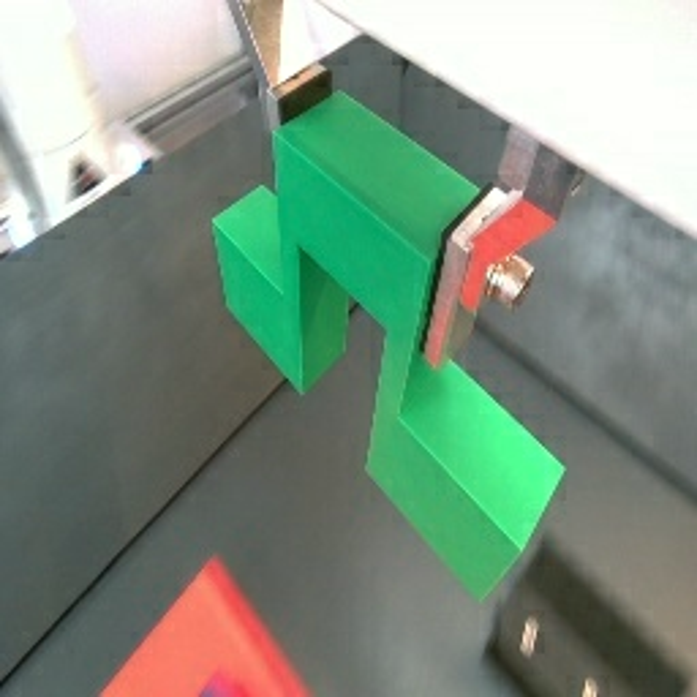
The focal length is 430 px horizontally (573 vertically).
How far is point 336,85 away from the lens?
1.600 feet

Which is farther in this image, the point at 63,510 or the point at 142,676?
the point at 63,510

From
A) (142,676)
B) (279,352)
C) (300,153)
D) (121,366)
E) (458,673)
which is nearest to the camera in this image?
(300,153)

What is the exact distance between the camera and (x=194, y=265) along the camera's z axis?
41.4 cm

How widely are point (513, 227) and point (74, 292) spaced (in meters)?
0.372

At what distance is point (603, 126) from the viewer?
0.211 feet

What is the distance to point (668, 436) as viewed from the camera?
0.416 m

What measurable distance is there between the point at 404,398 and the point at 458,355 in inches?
14.17

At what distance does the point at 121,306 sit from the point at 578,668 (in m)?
0.446

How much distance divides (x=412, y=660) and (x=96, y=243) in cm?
37.5

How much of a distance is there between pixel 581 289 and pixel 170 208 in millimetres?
427

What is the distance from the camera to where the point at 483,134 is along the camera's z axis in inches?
19.11

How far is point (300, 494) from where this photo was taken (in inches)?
16.34

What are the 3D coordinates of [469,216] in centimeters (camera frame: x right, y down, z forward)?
(3.4, -2.7, 11.2)

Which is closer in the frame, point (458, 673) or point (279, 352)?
point (279, 352)

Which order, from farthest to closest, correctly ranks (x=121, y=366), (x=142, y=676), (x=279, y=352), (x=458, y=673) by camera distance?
(x=121, y=366), (x=458, y=673), (x=142, y=676), (x=279, y=352)

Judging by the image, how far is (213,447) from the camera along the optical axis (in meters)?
0.426

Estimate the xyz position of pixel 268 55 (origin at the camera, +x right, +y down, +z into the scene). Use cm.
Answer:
(-2.3, -7.1, 13.5)

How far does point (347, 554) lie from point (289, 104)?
319 mm

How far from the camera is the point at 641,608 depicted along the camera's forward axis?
36.5cm

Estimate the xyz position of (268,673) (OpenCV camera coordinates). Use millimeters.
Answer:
(-50, 168, 294)

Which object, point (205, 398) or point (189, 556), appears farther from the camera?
point (205, 398)

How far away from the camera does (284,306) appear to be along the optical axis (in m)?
0.186
